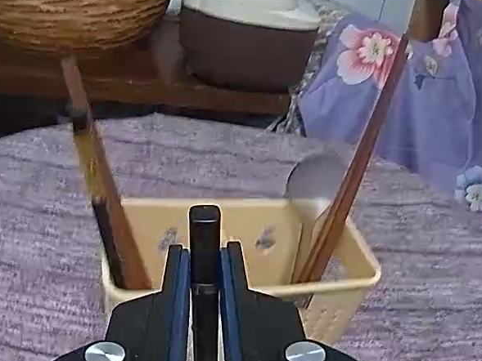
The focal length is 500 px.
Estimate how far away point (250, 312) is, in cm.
9.1
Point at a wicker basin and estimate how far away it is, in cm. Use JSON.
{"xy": [51, 1], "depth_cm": 73.8}
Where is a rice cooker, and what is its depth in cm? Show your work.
Position in the image: (246, 23)
Edges: (180, 11), (317, 33)
Size in pixels = √((317 − 180)² + (33 − 11)²) = 139 px
Real size ≈ 22.0 cm
Distance = focal length × real size / size in pixels = 500 × 22.0 / 139 = 79.1 cm
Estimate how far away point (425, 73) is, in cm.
85.6
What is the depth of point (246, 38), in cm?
75.5
